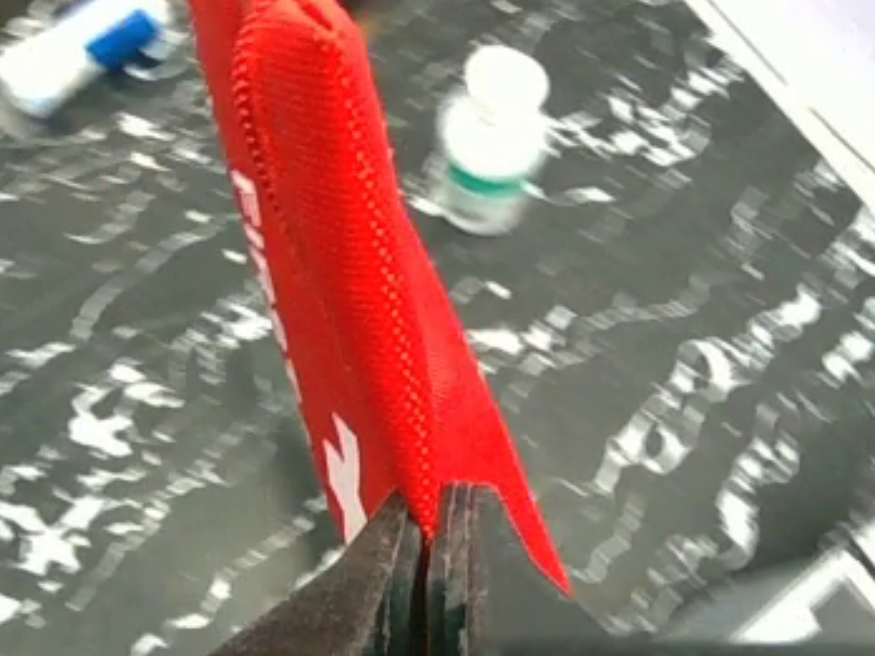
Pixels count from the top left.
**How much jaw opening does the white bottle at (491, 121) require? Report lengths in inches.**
1.8 in

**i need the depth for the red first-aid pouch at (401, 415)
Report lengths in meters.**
0.133 m

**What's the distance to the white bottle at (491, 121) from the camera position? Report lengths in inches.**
16.1 in

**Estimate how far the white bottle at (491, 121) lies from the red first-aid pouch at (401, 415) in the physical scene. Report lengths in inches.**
11.8 in

